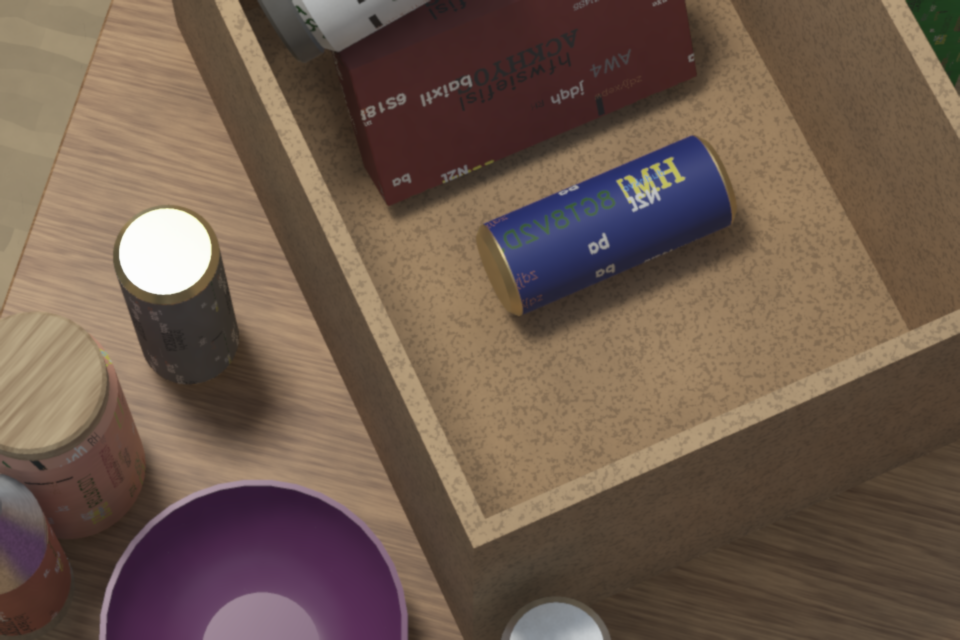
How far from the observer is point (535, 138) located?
1.508 m

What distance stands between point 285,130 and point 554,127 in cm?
25.3

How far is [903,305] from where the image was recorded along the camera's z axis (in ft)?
4.867

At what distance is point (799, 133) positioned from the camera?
1531 millimetres

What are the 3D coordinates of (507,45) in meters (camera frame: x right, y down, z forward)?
(0.015, -0.145, 1.457)

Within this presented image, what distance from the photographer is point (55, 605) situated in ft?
4.632

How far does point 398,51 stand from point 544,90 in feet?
0.320

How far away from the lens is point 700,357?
4.876ft

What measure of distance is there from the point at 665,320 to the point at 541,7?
0.602ft

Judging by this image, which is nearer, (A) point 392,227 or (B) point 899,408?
(B) point 899,408

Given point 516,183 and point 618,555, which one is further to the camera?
point 516,183

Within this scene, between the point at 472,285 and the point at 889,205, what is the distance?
9.06 inches

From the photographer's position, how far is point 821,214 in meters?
1.515

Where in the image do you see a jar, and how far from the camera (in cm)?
(66, 424), 131.7 cm

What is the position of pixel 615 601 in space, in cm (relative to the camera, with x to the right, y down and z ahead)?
(7.1, 14.7, 144.3)

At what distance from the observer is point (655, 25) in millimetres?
1489

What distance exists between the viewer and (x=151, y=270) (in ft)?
4.467

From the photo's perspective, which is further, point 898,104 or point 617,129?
point 617,129
